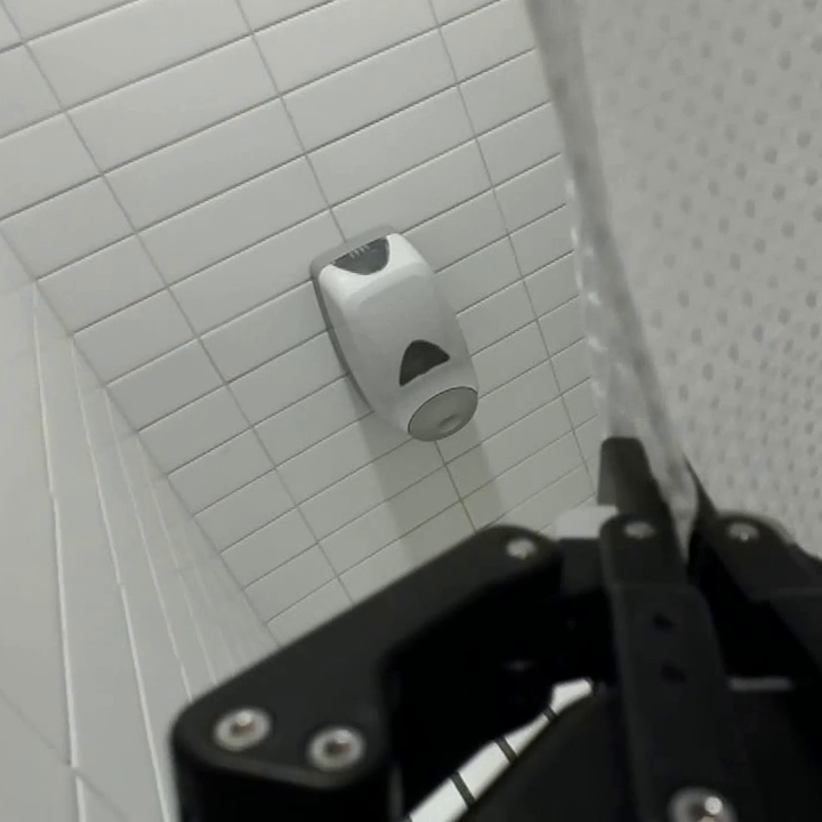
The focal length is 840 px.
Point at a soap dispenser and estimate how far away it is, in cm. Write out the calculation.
Pixel: (401, 331)
Opposite edges: (351, 241), (448, 436)
Size in pixels = √((448 - 351)² + (436 - 241)²) = 218 px
Actual size ≈ 31.7 cm
Distance = focal length · actual size / size in pixels = 840 · 31.7 / 218 = 122.1 cm
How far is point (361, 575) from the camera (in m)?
1.415
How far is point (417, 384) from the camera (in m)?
1.175
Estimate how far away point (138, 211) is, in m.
1.031
